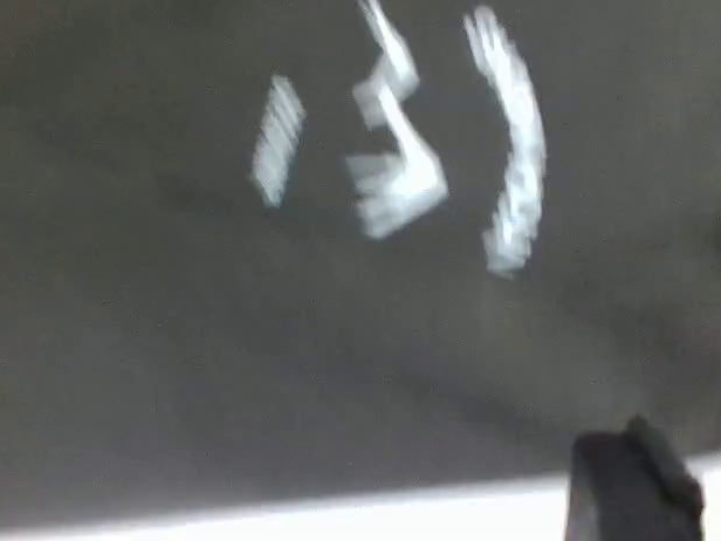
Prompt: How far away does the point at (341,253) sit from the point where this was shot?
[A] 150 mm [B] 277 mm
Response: [B] 277 mm

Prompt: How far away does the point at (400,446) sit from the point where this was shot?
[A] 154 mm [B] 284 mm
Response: [B] 284 mm

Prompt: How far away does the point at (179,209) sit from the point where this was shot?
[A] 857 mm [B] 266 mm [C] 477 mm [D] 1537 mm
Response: [B] 266 mm

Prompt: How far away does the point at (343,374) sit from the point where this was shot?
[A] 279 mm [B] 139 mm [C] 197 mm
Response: [A] 279 mm

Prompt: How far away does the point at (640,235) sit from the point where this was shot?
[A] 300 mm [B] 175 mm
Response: [A] 300 mm

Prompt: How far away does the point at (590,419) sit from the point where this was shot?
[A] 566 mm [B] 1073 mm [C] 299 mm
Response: [C] 299 mm

